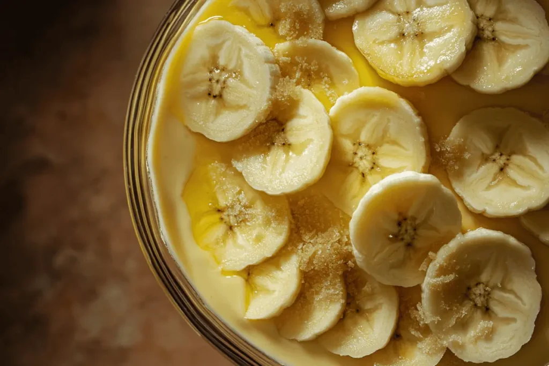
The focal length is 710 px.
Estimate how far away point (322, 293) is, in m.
0.185
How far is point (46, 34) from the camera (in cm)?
24.5
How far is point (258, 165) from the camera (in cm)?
18.9
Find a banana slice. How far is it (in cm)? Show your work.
Location: (371, 143)
Edges: (333, 202), (402, 98)
Apparent size = √((402 − 333)² + (202 − 98)²) = 125 px
Actual size ≈ 3.3 cm
Depth = focal length × actual size ÷ apparent size = 710 × 3.3 ÷ 125 = 18.7 cm
